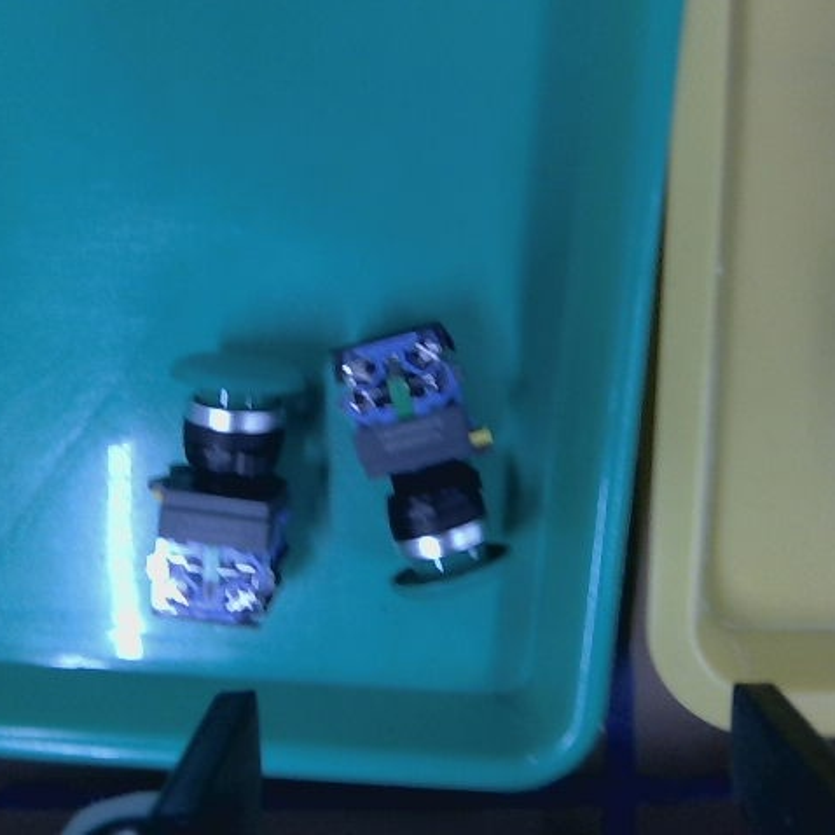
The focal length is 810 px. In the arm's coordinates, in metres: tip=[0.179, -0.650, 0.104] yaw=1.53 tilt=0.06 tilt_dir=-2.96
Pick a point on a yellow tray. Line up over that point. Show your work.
Yellow tray: at (820, 481)
Spot straight below the gripper: (471, 576)
Offset right in the picture: about 0.111 m
Offset up in the picture: about 0.029 m
Picture right, in the arm's axes = (cos(yaw), sin(yaw)) = (cos(1.53), sin(1.53)) = (0.041, 0.999)
Picture up, in the arm's axes = (-sin(yaw), cos(yaw)) = (-0.999, 0.041)
Move = offset right * picture right + offset up * picture up = 0.111 * (0.041, 0.999) + 0.029 * (-0.999, 0.041) = (-0.024, 0.112) m
Target = tip + move = (0.179, -0.650) + (-0.024, 0.112) = (0.155, -0.538) m
Distance to move = sqrt((-0.024)^2 + 0.112^2) = 0.115 m
Lined up already (within 0.02 m)? 0.115 >= 0.02, so no
